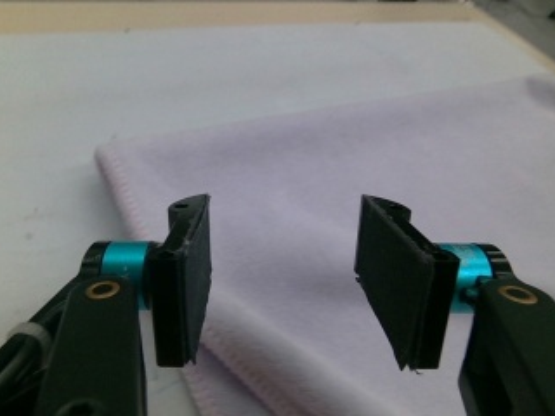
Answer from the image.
Which of the two, point column 422, row 207 or point column 488, row 174, is further from the camera? Answer in a sentence.
Ranking point column 422, row 207 and point column 488, row 174 by depth, the farther comes out as point column 488, row 174.
If you stretched a string from point column 189, row 245 straight to point column 522, row 271, how long would it be? Use mm. Answer in a sentence.
A string stretched from point column 189, row 245 to point column 522, row 271 would measure 196 millimetres.
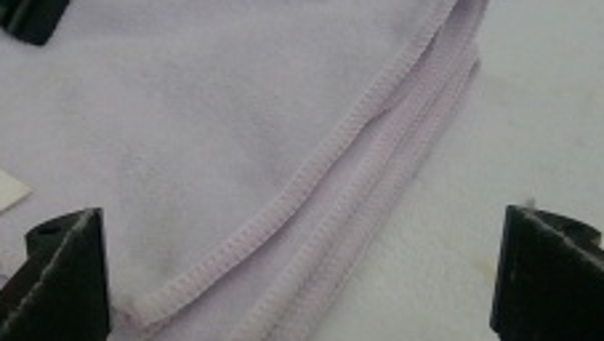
Which of the two, point column 365, row 283 or point column 14, row 131, is further from the camera? Answer in a sentence.
Ranking point column 365, row 283 and point column 14, row 131 by depth, the farther comes out as point column 14, row 131.
If you stretched a string from point column 150, row 182 straight to point column 275, row 267, how long would it be? Use mm. Answer in a sentence.
A string stretched from point column 150, row 182 to point column 275, row 267 would measure 53 millimetres.
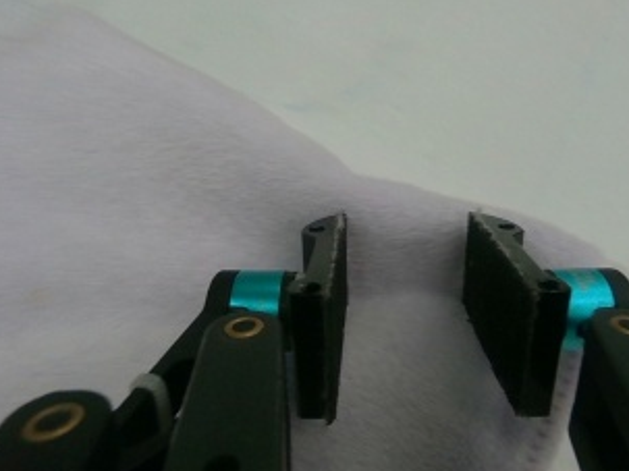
Which of the two, point column 387, row 121 or point column 520, row 223, is further from the camera? Answer in a sentence.
Ranking point column 387, row 121 and point column 520, row 223 by depth, the farther comes out as point column 387, row 121.
If you stretched a string from point column 21, row 148 straight to point column 430, row 131, how long would it be? Use mm. Answer in a sentence.
A string stretched from point column 21, row 148 to point column 430, row 131 would measure 147 millimetres.
